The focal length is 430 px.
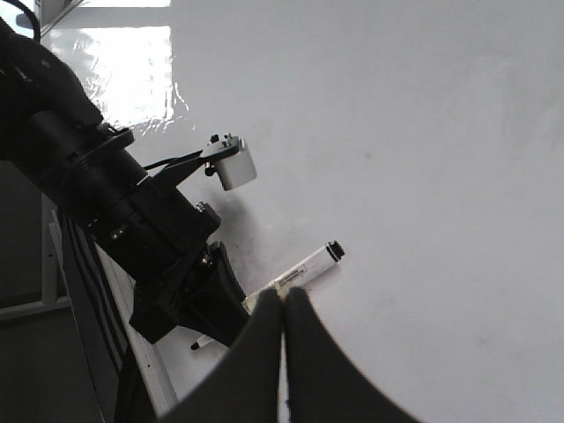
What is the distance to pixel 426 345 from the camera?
27.9 centimetres

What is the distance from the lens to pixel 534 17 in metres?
0.35

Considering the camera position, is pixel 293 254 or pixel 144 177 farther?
pixel 293 254

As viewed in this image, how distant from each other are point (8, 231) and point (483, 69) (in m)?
1.20

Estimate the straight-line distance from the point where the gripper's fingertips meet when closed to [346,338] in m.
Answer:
0.20

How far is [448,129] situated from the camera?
337 millimetres

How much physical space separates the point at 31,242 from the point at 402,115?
1.16 m

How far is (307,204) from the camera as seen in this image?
1.205 feet

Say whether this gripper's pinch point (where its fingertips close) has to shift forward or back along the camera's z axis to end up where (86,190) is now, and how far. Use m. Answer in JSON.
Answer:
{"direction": "forward", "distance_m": 0.145}

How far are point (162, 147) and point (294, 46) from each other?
0.600 feet

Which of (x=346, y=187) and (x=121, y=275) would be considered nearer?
(x=346, y=187)

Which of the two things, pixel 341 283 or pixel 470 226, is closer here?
pixel 470 226

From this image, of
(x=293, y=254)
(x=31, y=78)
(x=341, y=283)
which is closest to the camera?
(x=31, y=78)

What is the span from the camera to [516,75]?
1.087 ft

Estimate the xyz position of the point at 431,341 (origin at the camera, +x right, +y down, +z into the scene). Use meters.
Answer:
(0.094, 0.089, 0.279)

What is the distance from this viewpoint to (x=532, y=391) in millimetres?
245

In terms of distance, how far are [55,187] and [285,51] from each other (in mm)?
285

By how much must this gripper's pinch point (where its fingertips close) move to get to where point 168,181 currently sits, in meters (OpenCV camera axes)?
(-0.077, -0.045, 0.166)

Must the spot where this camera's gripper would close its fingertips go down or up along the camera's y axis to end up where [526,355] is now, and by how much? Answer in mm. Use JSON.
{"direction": "down", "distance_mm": 57}

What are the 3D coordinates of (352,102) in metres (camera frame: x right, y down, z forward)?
(0.060, -0.091, 0.393)

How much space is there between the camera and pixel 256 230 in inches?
14.94

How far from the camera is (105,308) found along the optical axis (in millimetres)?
599

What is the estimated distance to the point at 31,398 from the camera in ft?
3.87

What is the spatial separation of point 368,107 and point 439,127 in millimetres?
67

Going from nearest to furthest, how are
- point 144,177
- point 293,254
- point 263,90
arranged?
point 144,177
point 293,254
point 263,90

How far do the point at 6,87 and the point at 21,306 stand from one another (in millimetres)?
1294

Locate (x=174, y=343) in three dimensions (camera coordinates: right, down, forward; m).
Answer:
(-0.093, 0.118, 0.364)
